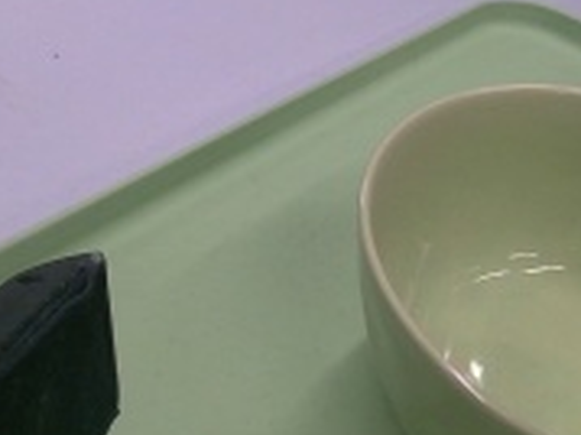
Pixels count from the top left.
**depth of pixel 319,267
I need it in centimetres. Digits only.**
22.3

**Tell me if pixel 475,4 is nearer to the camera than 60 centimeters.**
yes

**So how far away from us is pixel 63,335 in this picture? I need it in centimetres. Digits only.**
8.1

